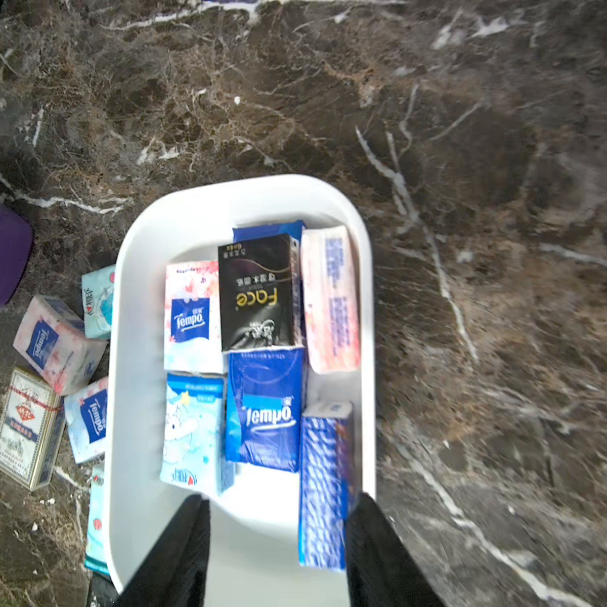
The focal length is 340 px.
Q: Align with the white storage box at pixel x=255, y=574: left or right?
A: Left.
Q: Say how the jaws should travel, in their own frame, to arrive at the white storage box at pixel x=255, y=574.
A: 1.3 cm left, 16.9 cm down, 7.3 cm forward.
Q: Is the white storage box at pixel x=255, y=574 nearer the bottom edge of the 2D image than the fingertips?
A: Yes.
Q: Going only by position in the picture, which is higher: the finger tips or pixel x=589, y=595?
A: The finger tips.
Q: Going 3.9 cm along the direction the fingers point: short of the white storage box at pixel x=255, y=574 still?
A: Yes.
